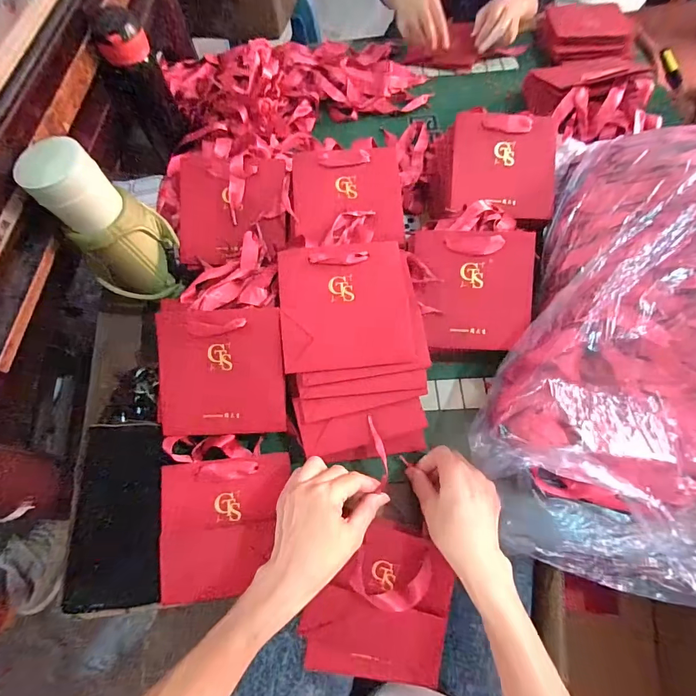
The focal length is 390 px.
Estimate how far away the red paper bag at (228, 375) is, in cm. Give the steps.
Opposite edges: (220, 310), (220, 435)
True size ≈ 14.0 cm
Size in pixels = 435 − 310 = 125 px
Distance from the camera = focal length × true size ÷ size in pixels = 390 × 14.0 ÷ 125 = 43.7 cm
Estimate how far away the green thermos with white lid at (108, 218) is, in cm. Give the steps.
Opposite edges: (42, 139), (175, 297)
True size ≈ 24.3 cm
Size in pixels = √((175 − 42)² + (297 − 139)²) = 207 px
Distance from the camera = focal length × true size ÷ size in pixels = 390 × 24.3 ÷ 207 = 45.8 cm
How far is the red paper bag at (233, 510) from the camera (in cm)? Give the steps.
Opposite edges: (222, 435), (222, 598)
True size ≈ 18.1 cm
Size in pixels = 598 − 435 = 163 px
Distance from the camera = focal length × true size ÷ size in pixels = 390 × 18.1 ÷ 163 = 43.3 cm
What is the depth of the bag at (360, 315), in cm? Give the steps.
Opposite edges: (279, 313), (420, 314)
True size ≈ 15.5 cm
Size in pixels = √((420 − 279)² + (314 − 313)²) = 141 px
Distance from the camera = focal length × true size ÷ size in pixels = 390 × 15.5 ÷ 141 = 42.9 cm
